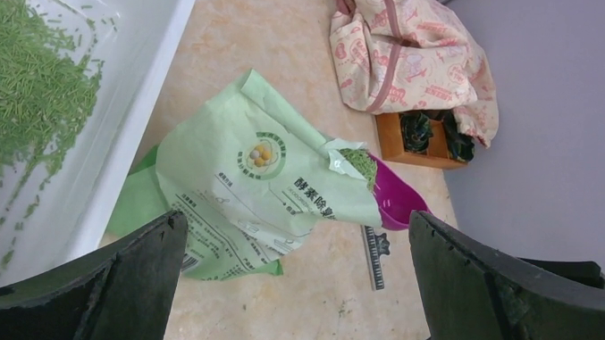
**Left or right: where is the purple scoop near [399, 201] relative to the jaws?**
In this image, the purple scoop near [399, 201] sits on the gripper's right.

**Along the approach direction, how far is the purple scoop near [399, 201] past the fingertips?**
The purple scoop near [399, 201] lies ahead of the gripper tips, along the gripper axis, by 178 mm.

